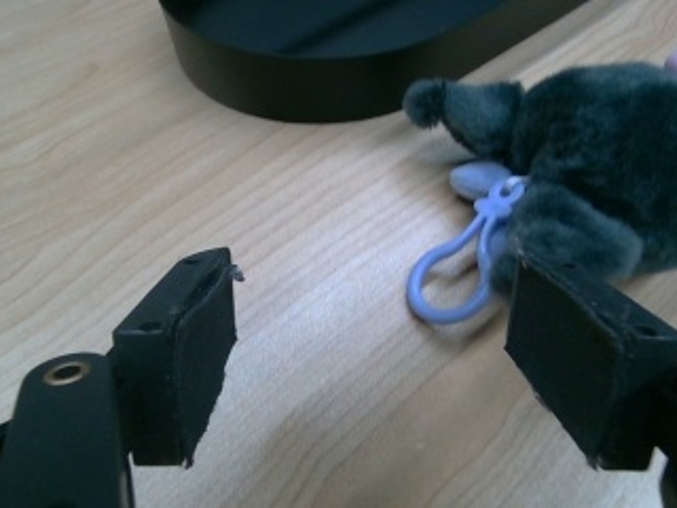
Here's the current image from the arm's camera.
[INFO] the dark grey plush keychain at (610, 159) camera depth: 12.2 centimetres
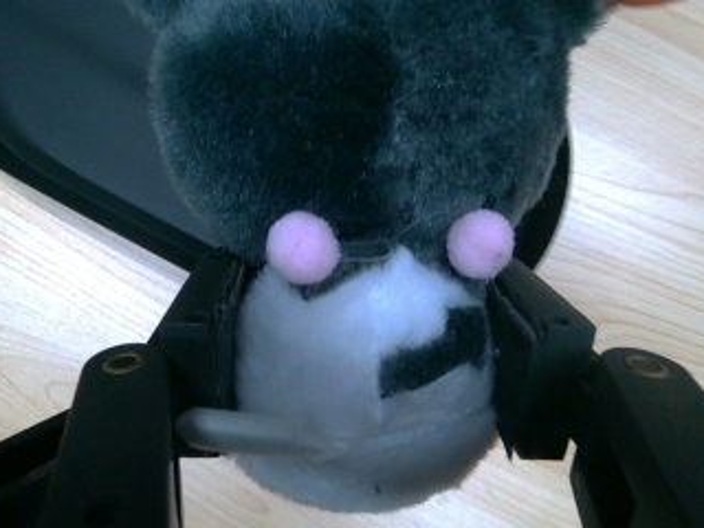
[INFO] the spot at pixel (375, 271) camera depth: 7.8 centimetres
